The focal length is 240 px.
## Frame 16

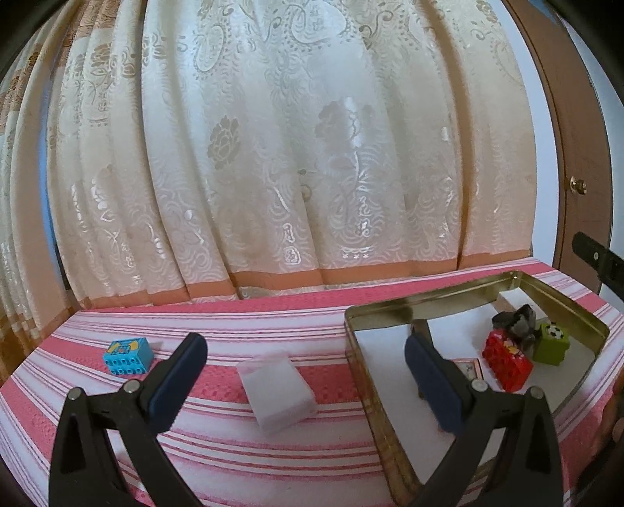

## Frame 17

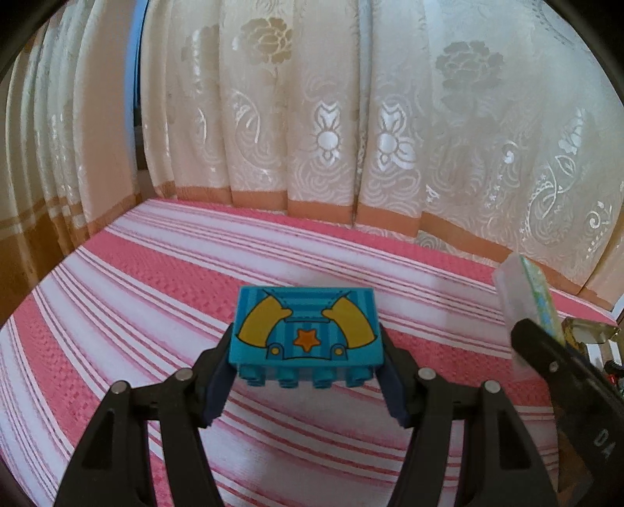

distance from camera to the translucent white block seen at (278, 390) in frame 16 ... 183 mm
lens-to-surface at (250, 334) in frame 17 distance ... 94 mm
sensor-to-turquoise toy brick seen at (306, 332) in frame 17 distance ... 96 mm
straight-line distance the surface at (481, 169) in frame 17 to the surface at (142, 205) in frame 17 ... 561 mm
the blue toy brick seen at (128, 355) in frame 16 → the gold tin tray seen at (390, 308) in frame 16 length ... 322 mm
